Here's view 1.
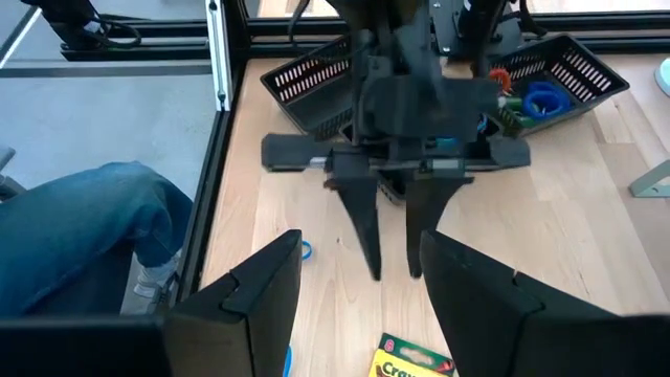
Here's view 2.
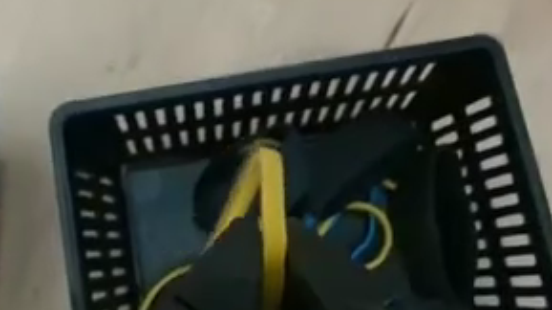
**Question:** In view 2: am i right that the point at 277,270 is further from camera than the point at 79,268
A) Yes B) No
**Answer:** B

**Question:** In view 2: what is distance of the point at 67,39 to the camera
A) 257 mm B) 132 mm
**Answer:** A

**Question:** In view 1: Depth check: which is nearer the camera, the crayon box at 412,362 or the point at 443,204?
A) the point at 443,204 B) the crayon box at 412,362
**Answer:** A

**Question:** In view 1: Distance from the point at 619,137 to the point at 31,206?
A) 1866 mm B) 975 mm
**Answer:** B

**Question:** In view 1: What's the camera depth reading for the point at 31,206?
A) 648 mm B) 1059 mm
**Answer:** A

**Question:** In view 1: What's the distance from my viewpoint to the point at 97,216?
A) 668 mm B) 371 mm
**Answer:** A

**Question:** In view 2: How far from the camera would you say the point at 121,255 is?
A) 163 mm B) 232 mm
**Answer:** B

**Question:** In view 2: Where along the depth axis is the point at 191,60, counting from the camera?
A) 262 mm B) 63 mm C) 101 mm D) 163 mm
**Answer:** A

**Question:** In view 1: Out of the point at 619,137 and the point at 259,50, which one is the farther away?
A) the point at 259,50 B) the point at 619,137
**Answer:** A

